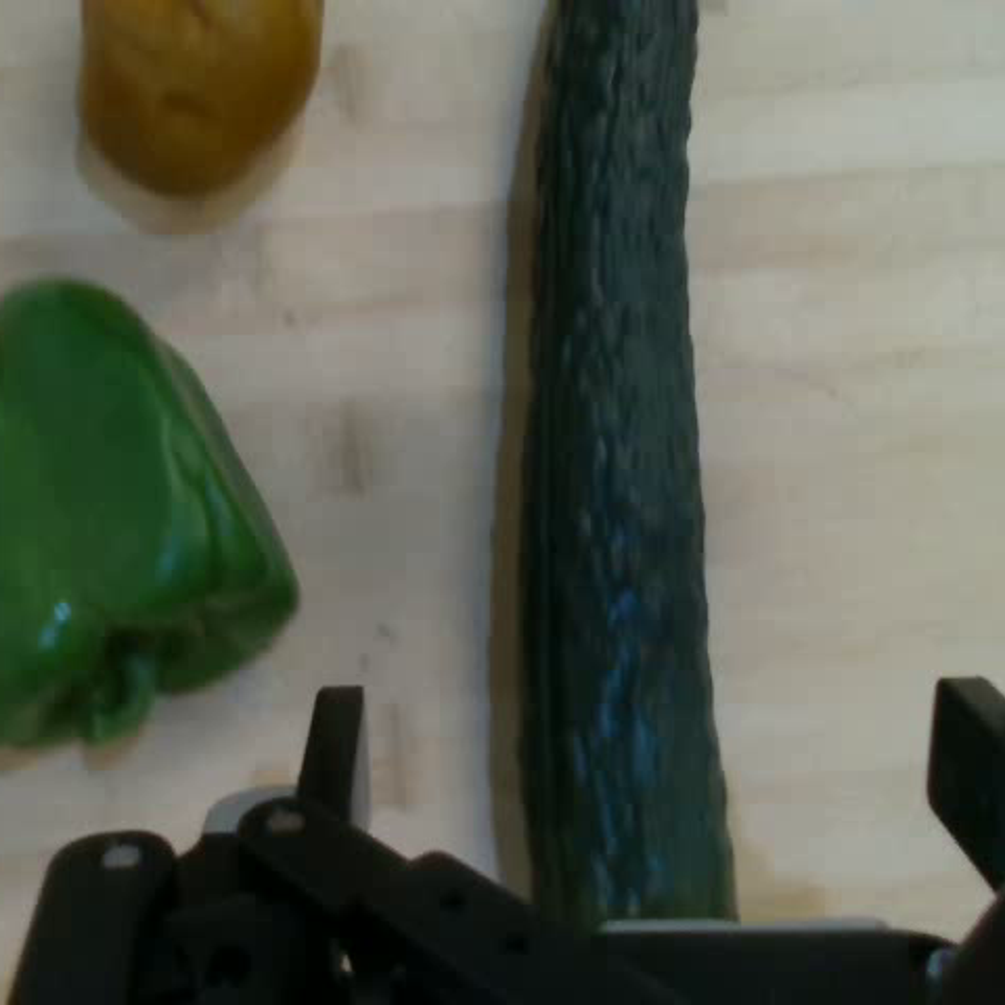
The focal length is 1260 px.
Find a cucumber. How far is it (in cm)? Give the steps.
Position in the image: (622, 765)
Edges: (523, 466), (697, 458)
Apparent size = √((697 − 523)² + (466 − 458)²) = 174 px
Actual size ≈ 3.5 cm
Distance from the camera = focal length × actual size / apparent size = 1260 × 3.5 / 174 = 25.3 cm
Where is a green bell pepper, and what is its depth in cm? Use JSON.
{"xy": [78, 555], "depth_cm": 21.7}
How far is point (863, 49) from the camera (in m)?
0.329
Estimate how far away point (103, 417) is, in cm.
22.6
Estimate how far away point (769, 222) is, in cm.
31.2
